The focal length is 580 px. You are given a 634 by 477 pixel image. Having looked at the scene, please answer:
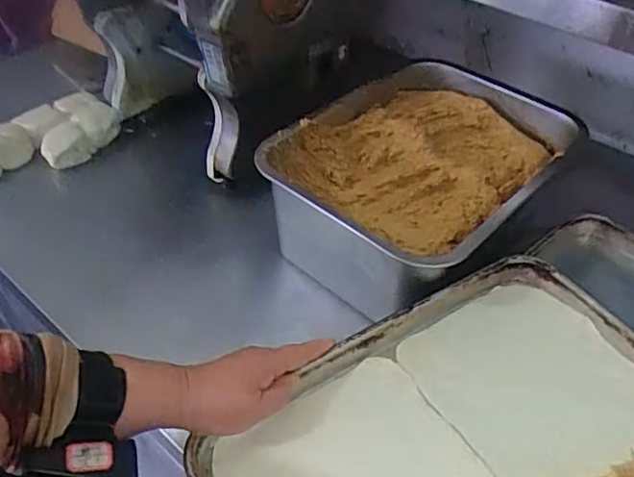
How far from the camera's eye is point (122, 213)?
0.824m

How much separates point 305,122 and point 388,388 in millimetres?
315

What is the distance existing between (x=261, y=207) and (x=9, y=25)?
0.666 meters

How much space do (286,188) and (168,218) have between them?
0.933ft

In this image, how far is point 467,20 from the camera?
866mm

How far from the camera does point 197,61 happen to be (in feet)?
2.618

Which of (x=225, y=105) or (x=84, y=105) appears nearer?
(x=225, y=105)

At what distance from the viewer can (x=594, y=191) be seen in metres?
0.817

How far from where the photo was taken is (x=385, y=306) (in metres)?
0.628

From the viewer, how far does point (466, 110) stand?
2.522 ft

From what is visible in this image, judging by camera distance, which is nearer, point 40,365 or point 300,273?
point 40,365

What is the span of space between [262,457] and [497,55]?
0.824m

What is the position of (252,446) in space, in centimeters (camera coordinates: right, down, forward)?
(-5.4, 17.2, 48.3)

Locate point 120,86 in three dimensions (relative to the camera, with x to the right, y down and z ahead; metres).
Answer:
(-0.291, -0.226, 0.863)

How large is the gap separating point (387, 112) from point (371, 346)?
13.43 inches

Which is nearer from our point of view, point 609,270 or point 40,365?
point 40,365

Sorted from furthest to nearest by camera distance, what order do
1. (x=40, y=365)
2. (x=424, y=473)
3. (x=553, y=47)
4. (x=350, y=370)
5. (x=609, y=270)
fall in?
1. (x=553, y=47)
2. (x=609, y=270)
3. (x=350, y=370)
4. (x=424, y=473)
5. (x=40, y=365)

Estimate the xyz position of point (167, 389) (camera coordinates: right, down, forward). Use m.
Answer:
(-0.112, 0.114, 0.438)

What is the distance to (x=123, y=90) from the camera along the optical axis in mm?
883

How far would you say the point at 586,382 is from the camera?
1.736 feet

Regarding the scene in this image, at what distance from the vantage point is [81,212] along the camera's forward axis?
0.817 m

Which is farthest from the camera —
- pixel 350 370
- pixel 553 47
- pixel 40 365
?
pixel 553 47

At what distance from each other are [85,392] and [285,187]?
0.274 m
